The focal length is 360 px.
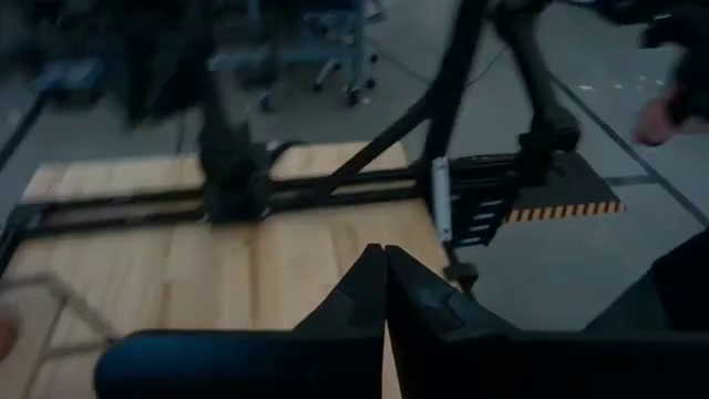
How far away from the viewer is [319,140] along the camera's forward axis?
2.163m

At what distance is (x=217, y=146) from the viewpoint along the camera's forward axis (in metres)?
0.545

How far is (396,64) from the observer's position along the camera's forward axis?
2854 millimetres

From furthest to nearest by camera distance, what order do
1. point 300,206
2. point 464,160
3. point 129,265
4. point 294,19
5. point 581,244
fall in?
point 294,19 → point 581,244 → point 464,160 → point 300,206 → point 129,265

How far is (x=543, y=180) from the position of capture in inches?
31.03

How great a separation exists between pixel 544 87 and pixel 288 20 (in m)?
2.109

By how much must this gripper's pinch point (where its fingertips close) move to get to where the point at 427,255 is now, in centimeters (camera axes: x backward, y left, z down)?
(-53.6, -11.6, 7.6)

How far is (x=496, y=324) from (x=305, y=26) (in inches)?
101.93

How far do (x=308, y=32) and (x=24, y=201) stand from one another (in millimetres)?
2094

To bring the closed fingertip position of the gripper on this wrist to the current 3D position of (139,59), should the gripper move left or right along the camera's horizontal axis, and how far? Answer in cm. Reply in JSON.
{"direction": "left", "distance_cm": 18.4}

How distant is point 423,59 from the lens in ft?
9.692

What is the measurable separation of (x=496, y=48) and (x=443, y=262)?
3184 mm

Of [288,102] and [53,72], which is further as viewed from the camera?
[288,102]

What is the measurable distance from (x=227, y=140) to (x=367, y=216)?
0.291 meters

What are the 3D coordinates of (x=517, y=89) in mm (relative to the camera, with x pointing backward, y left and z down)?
(-2763, -1248, -879)

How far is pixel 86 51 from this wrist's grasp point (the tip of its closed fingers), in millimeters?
298

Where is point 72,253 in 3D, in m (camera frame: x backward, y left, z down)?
(-0.598, 0.479, 0.085)

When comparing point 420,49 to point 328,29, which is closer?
point 328,29

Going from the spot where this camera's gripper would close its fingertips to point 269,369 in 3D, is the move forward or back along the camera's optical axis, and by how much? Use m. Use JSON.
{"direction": "back", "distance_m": 0.075}

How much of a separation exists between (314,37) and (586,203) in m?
1.957

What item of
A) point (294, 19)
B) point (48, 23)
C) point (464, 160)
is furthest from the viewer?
point (294, 19)

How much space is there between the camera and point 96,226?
63.7 centimetres

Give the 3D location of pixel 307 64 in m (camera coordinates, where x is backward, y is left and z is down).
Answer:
(-2.791, 0.385, -1.075)

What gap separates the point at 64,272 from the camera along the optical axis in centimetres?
57.4

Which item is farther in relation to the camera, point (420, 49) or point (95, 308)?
point (420, 49)

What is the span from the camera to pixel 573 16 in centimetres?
392.0

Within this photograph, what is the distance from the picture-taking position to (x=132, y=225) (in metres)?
0.644
